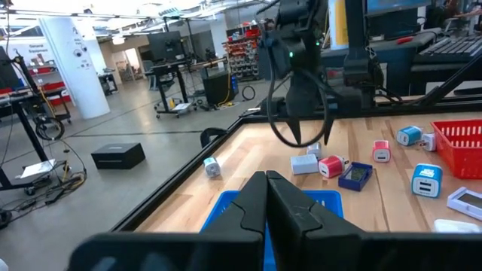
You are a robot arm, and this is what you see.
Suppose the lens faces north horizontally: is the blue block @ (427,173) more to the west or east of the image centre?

east

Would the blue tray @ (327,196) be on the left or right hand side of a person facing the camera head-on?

left

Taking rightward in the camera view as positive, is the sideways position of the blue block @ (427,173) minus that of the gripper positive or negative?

positive

